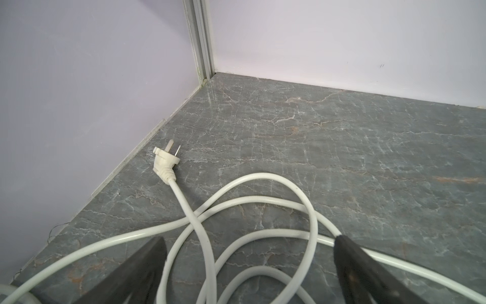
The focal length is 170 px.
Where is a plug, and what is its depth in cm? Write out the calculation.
Position in the image: (164, 162)
Edge pixels: (154, 161), (178, 162)
Apparent size = sqrt((178 - 154)^2 + (162 - 161)^2) = 24 px
True size: about 3.0 cm
Depth = focal length * true size / apparent size = 170 * 3.0 / 24 = 21.2 cm
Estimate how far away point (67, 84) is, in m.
0.22
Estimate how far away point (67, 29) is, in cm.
20.6
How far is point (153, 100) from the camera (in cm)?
33.2
